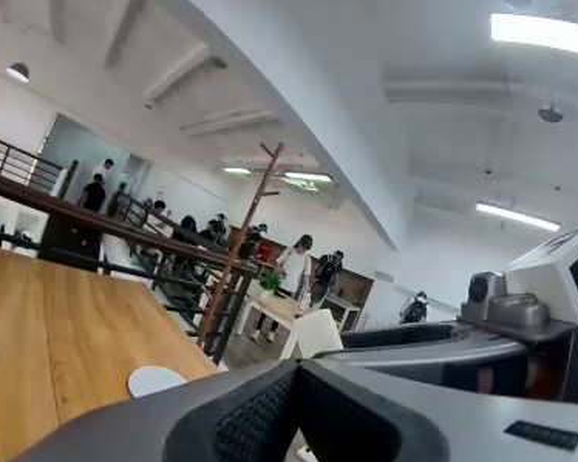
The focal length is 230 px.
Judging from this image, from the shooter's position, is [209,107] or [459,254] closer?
[459,254]

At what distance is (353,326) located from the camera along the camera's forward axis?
165.15 inches

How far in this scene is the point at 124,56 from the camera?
140.65 inches

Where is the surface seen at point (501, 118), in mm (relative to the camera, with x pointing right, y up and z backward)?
(2294, 1283, -1876)

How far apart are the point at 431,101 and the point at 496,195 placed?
2.059m

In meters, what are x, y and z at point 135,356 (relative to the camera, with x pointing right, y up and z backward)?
(-0.418, -0.330, -0.516)

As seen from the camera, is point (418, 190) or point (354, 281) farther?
point (354, 281)

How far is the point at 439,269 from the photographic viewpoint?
144.14 inches

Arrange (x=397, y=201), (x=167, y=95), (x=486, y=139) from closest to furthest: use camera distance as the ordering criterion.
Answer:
(x=486, y=139)
(x=397, y=201)
(x=167, y=95)

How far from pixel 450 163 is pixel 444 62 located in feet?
5.461

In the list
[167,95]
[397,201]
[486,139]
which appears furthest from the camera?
[167,95]

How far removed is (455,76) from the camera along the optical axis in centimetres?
181.3

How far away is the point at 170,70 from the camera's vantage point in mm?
3674

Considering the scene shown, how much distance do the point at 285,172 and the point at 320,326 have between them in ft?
16.148

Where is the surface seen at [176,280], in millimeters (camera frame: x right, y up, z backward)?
(-666, -287, -1295)

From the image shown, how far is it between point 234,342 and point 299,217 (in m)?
3.535

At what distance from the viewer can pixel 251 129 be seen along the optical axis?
4507 mm

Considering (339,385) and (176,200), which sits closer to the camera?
(339,385)

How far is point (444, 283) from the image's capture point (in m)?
3.538

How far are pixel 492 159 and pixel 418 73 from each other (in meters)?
1.596

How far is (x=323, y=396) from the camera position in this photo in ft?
0.247

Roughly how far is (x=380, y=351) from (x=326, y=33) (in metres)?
2.314

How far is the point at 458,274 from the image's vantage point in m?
3.457
